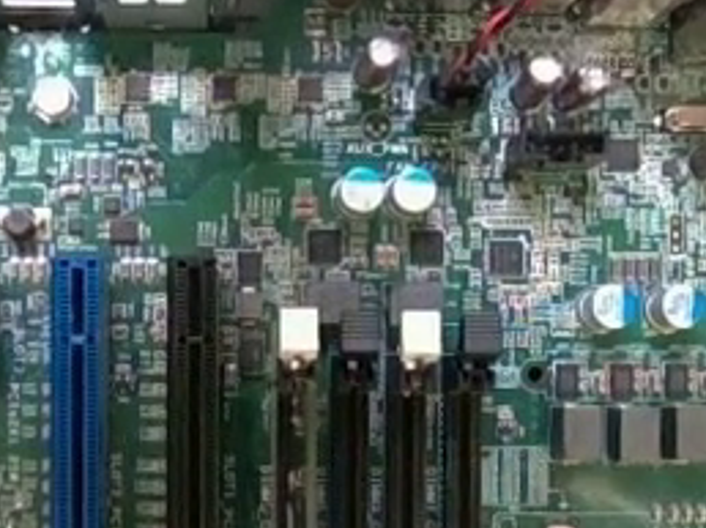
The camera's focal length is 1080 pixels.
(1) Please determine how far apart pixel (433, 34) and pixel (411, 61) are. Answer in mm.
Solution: 7 mm.
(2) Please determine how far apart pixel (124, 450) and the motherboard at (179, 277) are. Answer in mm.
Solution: 34 mm.
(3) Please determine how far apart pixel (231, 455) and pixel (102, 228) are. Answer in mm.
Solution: 48 mm.
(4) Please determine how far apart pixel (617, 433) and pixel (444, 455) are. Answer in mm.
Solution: 31 mm.
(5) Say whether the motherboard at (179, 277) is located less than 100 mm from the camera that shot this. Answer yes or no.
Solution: No.
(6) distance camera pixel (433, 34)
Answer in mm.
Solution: 208 mm.
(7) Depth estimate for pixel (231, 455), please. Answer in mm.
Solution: 194 mm.
